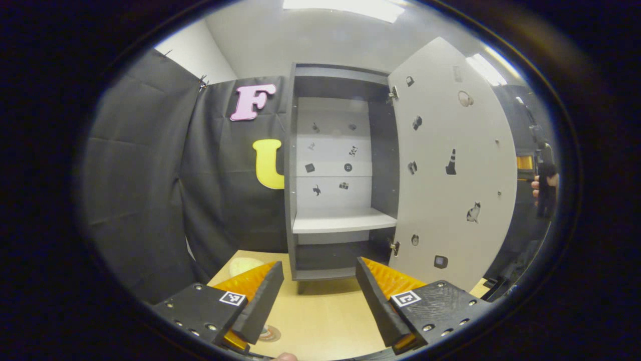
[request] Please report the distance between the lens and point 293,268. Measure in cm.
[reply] Depth: 45.3cm.
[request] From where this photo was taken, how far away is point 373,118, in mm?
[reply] It's roughly 703mm from the lens.
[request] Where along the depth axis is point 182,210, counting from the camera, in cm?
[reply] I'd estimate 74.2cm.
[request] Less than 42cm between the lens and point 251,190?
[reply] nope
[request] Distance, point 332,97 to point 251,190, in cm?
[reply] Around 72.4cm, point to point.
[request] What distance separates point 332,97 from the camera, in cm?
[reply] I'd say 73.6cm.
